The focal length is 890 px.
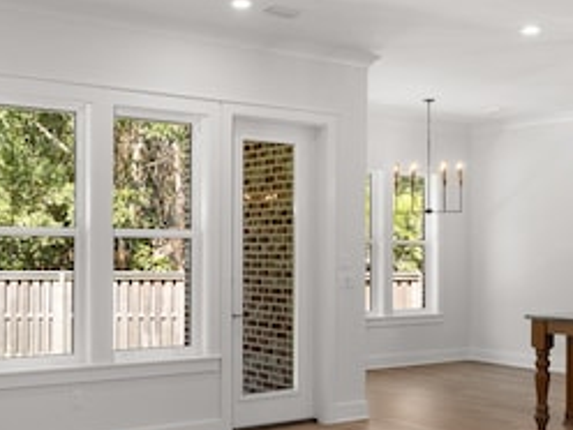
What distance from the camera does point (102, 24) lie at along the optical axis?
579 centimetres

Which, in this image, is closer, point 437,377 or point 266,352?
point 266,352

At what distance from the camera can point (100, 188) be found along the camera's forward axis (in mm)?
5755

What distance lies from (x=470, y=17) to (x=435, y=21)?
24 centimetres

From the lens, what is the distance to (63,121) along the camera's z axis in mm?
5736

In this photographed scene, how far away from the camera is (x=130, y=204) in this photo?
5.98 meters

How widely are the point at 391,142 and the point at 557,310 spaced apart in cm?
264

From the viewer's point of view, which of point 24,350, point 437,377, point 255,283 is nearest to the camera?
point 24,350

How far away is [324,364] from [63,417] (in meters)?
2.13

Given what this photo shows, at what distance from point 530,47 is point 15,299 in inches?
166

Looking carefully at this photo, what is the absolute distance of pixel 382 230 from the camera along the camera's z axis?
10.1 meters

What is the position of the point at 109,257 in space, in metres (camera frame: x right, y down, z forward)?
(-1.16, 0.28, 5.76)

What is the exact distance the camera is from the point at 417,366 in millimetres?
10130

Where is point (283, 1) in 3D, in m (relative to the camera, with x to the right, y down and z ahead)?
(-0.03, -1.34, 5.63)

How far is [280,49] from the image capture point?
6.64 meters

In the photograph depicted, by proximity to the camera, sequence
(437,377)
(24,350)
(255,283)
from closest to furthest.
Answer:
(24,350), (255,283), (437,377)

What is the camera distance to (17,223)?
5494 millimetres

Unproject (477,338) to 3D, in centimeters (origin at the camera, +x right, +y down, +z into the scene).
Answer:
(231, 150, 1081)

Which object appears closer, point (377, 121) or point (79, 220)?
point (79, 220)

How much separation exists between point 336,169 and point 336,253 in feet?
2.09

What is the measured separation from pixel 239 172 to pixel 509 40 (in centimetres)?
222

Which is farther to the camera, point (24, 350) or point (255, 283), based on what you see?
point (255, 283)

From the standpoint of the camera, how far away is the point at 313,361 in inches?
269
